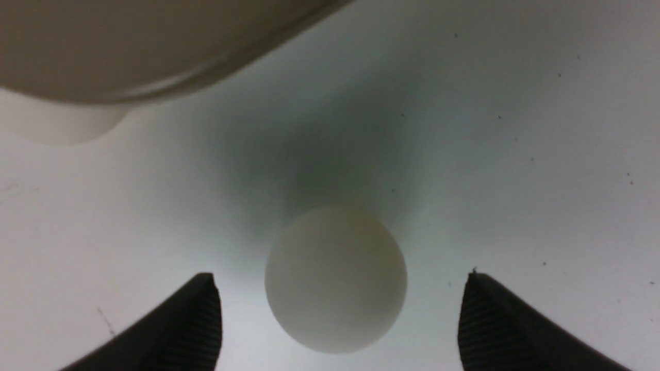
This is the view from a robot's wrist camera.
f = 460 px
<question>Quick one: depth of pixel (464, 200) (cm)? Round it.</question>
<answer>About 14 centimetres.</answer>
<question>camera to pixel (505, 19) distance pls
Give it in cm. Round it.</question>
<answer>About 13 centimetres.</answer>
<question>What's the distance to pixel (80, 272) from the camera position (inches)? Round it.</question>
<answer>About 6 inches.</answer>
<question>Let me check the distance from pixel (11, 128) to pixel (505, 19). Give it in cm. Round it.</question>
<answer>About 15 centimetres.</answer>
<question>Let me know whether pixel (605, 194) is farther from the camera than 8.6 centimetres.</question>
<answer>Yes.</answer>
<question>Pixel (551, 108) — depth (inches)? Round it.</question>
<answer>About 5 inches.</answer>
